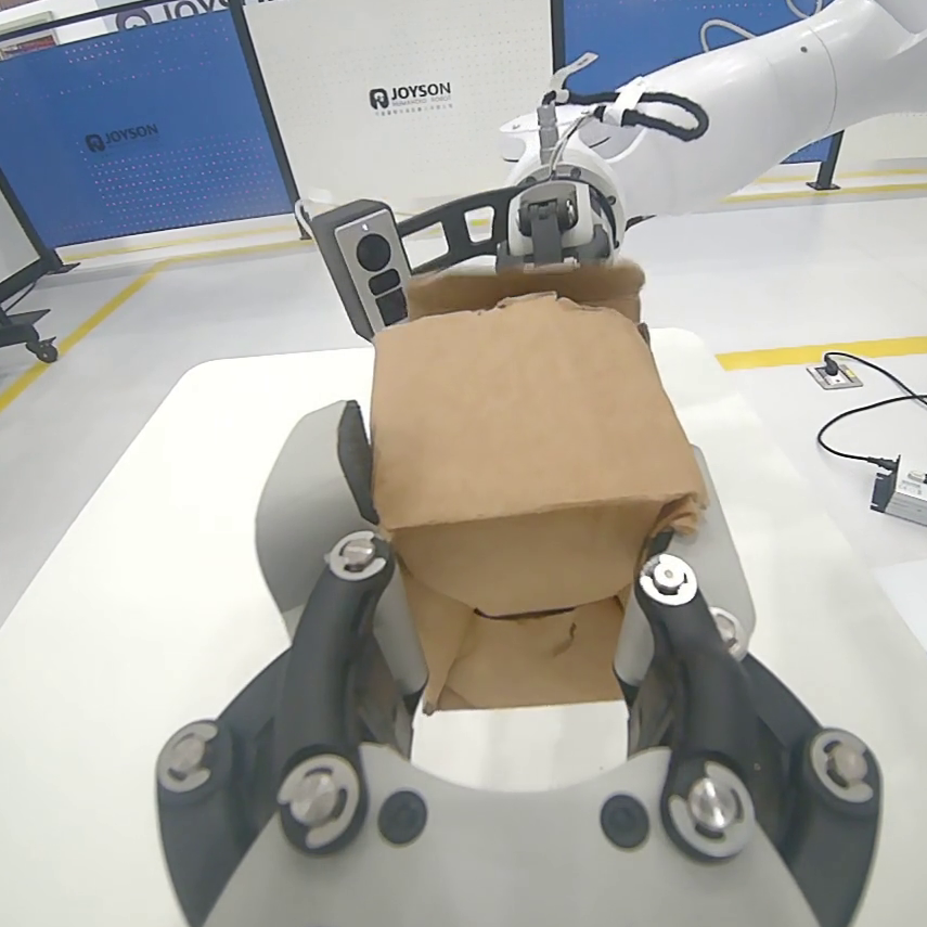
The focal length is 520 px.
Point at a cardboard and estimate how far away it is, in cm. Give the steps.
Location: (533, 454)
Edge pixels: (374, 495), (702, 479)
Size in the image = √((702 − 374)² + (495 − 479)²) = 328 px
Actual size ≈ 6.7 cm
Distance from the camera = focal length × actual size / size in the image = 520 × 6.7 / 328 = 10.6 cm
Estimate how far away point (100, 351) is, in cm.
202.9
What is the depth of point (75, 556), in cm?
38.2
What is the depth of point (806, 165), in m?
2.864
